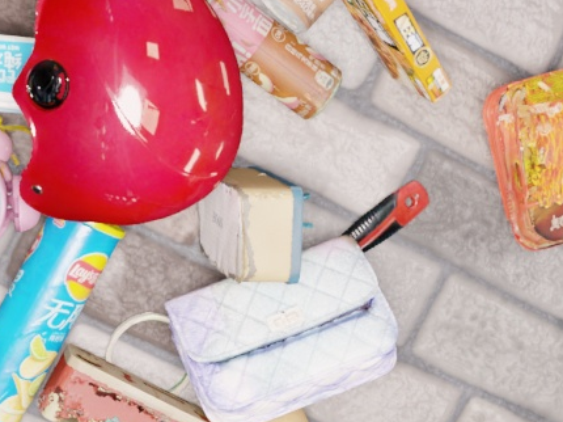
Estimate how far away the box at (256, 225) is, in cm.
105.8
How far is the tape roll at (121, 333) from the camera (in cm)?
114.5
